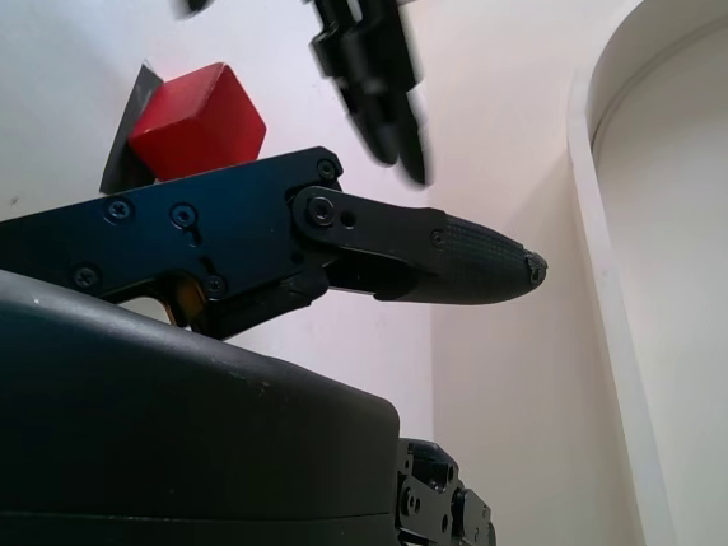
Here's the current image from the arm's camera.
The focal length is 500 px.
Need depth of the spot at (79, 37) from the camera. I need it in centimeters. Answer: 23.7cm.
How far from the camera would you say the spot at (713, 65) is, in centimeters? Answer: The depth is 86.3cm.
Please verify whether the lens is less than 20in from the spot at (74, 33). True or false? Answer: True.
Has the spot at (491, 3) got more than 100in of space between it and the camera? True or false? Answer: False.
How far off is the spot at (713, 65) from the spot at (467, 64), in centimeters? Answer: Roughly 42.3cm in a straight line.
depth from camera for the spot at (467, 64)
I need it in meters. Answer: Roughly 1.011m from the viewpoint.
